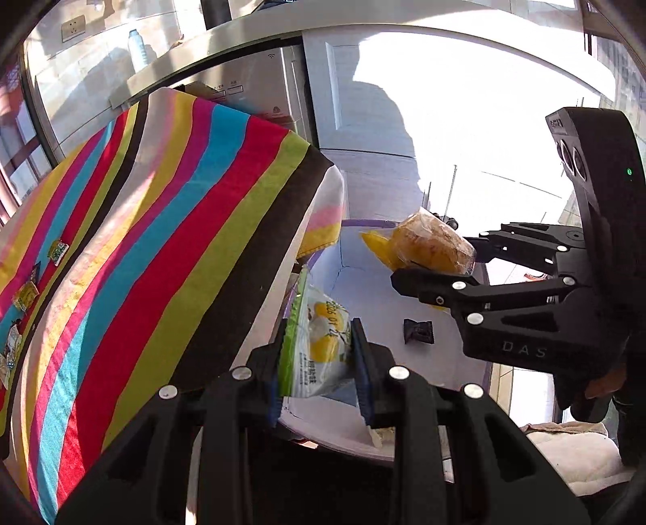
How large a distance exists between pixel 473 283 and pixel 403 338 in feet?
0.923

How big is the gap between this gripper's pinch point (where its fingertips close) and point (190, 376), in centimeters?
10.3

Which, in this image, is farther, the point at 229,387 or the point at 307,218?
the point at 307,218

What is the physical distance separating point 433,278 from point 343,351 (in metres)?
0.068

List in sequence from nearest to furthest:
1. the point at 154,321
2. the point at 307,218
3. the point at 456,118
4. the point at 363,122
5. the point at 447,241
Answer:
the point at 447,241
the point at 154,321
the point at 307,218
the point at 456,118
the point at 363,122

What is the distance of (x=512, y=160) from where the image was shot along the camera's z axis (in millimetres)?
310

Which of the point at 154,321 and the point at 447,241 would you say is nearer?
the point at 447,241

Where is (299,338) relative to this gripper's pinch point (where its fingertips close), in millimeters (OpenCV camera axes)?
(-8, -8, -41)

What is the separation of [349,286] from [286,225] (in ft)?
0.759

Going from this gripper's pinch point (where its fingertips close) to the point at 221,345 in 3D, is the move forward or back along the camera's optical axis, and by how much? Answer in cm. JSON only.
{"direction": "forward", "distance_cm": 4.0}

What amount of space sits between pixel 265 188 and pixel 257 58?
0.758ft

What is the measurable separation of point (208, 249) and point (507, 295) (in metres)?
0.234

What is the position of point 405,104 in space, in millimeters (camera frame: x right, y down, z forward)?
(137, -265, 330)

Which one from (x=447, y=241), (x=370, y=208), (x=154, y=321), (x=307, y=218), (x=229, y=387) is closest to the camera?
(x=229, y=387)

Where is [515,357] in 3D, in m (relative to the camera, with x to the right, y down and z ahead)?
(0.077, 0.036, 0.071)

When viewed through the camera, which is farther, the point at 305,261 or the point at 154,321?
the point at 305,261

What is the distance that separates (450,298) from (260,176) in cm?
26.6

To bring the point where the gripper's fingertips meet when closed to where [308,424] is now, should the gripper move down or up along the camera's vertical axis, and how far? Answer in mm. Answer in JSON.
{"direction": "down", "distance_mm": 182}

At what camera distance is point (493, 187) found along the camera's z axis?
363mm

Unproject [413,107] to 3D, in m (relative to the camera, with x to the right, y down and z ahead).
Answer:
(0.151, -0.260, 0.328)

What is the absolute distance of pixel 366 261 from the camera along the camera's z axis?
449mm

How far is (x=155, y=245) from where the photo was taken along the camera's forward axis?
23.8 centimetres

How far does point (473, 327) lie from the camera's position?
0.082 m

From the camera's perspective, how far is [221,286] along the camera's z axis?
0.189 meters

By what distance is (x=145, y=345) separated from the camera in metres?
0.158

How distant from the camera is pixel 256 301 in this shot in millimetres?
201

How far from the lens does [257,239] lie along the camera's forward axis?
0.729 feet
